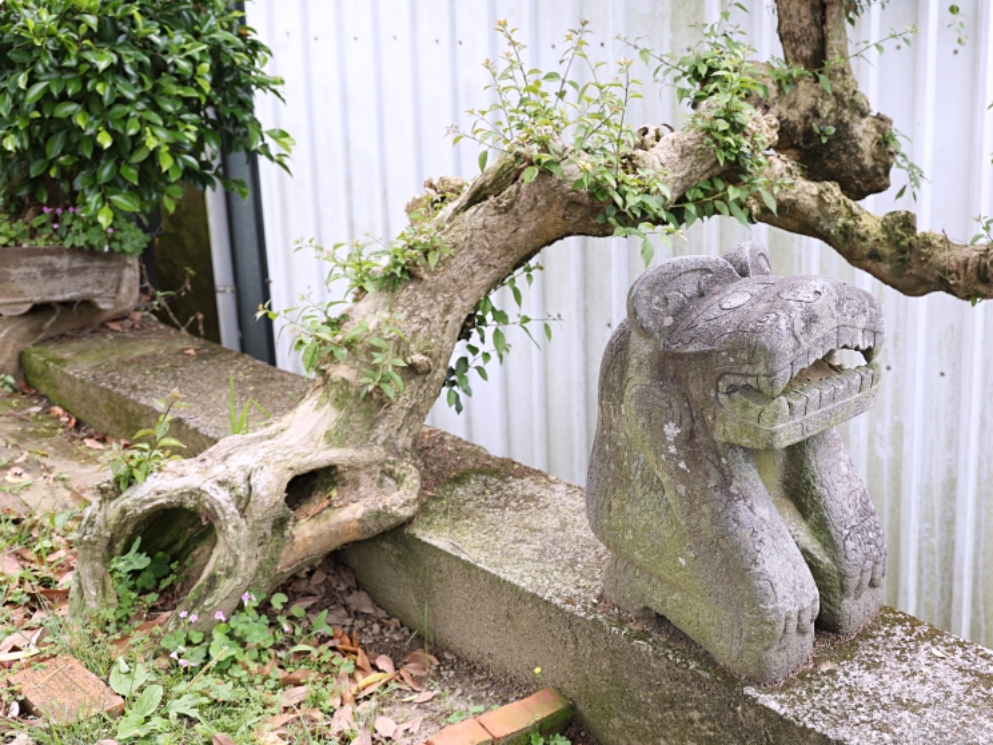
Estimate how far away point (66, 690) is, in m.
2.428
